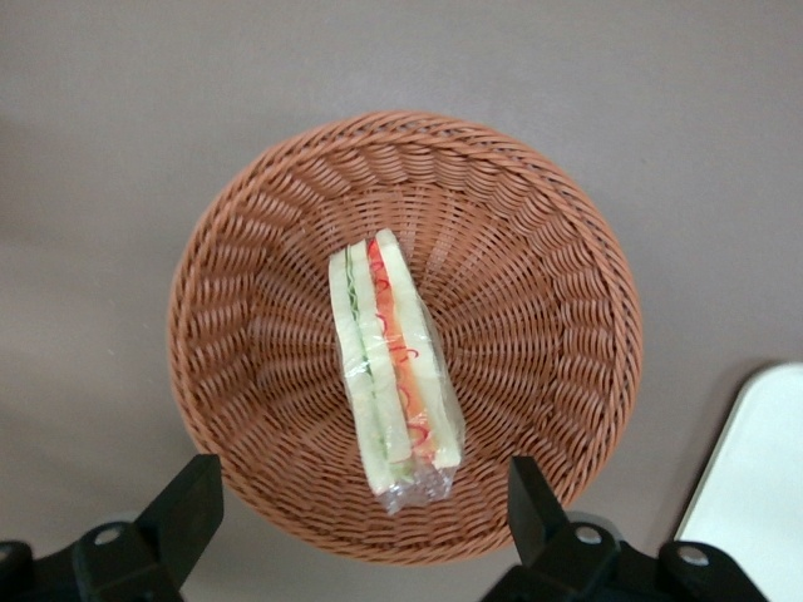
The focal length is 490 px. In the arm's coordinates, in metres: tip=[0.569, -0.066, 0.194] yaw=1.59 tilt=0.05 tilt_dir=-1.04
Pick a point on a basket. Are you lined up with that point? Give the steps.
Basket: at (527, 264)
Where the gripper would land: (388, 374)
Offset right in the image ≈ 0.088 m
Offset up in the image ≈ 0.048 m
Image right, in the arm's axes = (cos(yaw), sin(yaw)) = (cos(1.59), sin(1.59)) = (-0.019, 1.000)
Image up, in the arm's axes = (-sin(yaw), cos(yaw)) = (-1.000, -0.019)
Move = offset right * image right + offset up * image up = 0.088 * (-0.019, 1.000) + 0.048 * (-1.000, -0.019) = (-0.050, 0.087) m
Goal = tip + move = (0.569, -0.066) + (-0.050, 0.087) = (0.519, 0.021) m
Distance to move = sqrt((-0.050)^2 + 0.087^2) = 0.100 m
Lined up (within 0.02 m)? 0.100 >= 0.02, so no
